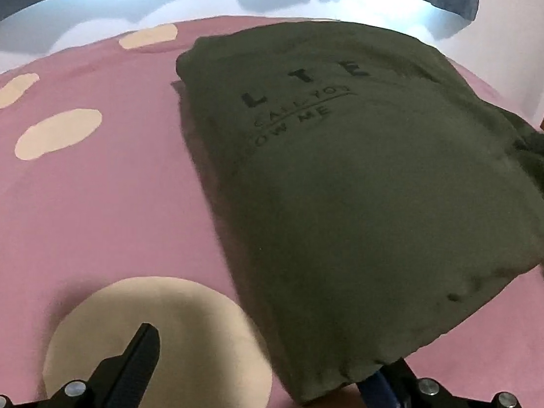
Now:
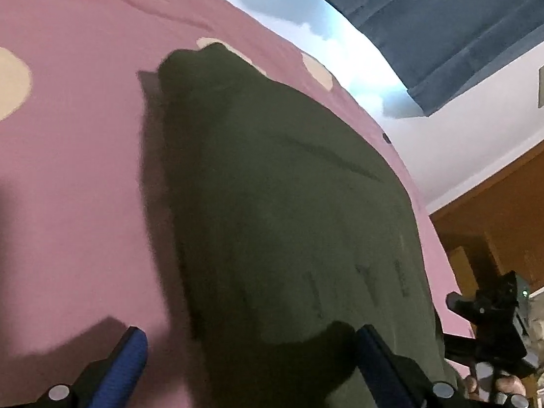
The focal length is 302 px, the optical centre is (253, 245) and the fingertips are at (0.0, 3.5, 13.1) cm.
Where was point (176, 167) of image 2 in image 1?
[206, 118]
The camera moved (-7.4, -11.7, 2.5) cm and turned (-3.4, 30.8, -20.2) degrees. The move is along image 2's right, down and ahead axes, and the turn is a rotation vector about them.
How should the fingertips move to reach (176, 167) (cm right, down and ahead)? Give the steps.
Match in image 1: (206, 118)
Lens distortion: too large to triangulate
Depth ≈ 16.2 cm
Right of the camera ≈ -4.3 cm
Down from the camera ≈ -4.4 cm
Offset = (right, down, depth) - fingertips = (-4.3, -4.4, 16.2) - (0.0, 3.5, 13.1) = (-4.3, -7.9, 3.1) cm
Would the fingertips close on that exact spot? no
